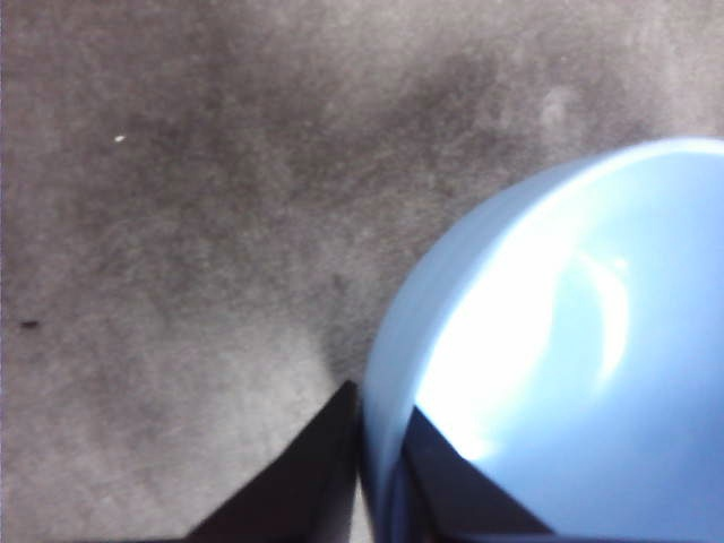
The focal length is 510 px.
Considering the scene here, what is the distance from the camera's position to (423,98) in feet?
0.468

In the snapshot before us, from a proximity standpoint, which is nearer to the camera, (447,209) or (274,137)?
(274,137)

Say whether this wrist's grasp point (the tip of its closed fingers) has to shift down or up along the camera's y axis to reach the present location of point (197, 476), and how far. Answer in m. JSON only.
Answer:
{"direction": "down", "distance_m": 0.027}

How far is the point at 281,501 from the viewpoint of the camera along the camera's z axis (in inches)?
2.92

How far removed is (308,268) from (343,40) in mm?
60

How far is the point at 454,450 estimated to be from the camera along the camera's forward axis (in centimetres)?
8.7

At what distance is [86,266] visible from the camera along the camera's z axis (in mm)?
122

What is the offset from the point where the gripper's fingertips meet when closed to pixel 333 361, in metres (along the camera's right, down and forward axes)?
(-0.012, -0.004, 0.026)

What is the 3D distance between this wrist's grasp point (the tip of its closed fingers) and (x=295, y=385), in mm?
32

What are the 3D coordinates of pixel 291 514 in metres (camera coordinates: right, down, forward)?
(-0.011, 0.033, 0.071)

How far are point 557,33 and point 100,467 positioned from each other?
17.4 cm

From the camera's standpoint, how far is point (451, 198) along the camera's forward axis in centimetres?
15.2

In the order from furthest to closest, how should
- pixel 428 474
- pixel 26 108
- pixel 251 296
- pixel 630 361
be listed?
1. pixel 630 361
2. pixel 251 296
3. pixel 26 108
4. pixel 428 474

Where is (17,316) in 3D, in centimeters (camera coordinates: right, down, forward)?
(-8.1, 1.0, 11.9)

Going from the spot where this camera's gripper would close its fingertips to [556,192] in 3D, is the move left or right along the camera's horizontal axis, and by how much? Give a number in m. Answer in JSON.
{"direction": "right", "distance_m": 0.031}

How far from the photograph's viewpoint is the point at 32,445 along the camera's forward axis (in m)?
0.125

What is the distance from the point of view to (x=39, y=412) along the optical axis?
0.408ft

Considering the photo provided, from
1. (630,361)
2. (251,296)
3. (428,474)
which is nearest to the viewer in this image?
(428,474)

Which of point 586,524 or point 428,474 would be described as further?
point 586,524

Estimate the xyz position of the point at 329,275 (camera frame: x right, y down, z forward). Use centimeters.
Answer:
(-1.1, 0.1, 14.3)

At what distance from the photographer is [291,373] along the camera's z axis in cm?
14.5

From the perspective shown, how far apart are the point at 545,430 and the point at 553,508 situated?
22 millimetres

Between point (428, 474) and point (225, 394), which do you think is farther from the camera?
point (225, 394)

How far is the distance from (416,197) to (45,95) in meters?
0.093

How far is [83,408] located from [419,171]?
0.352ft

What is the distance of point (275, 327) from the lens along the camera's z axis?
0.141 meters

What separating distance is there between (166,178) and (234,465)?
0.264 ft
